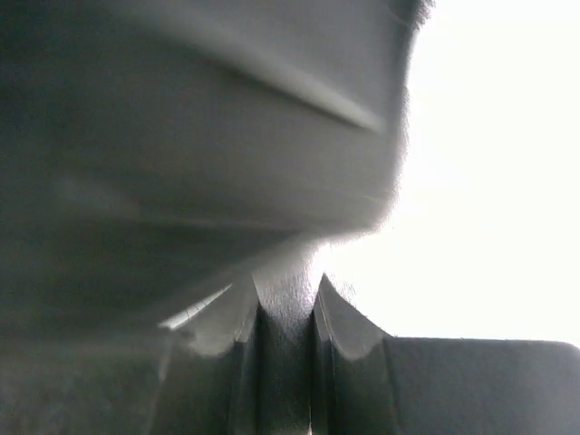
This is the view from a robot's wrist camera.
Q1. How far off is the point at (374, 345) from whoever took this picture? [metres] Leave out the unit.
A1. 0.035

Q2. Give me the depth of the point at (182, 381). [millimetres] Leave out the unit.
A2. 39

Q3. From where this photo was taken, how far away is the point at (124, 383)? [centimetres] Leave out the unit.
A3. 3.2

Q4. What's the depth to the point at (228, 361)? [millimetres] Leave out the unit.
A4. 49

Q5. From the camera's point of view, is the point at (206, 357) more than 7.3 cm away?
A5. No.

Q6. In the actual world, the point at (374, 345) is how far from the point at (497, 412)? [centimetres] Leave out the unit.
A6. 1.1

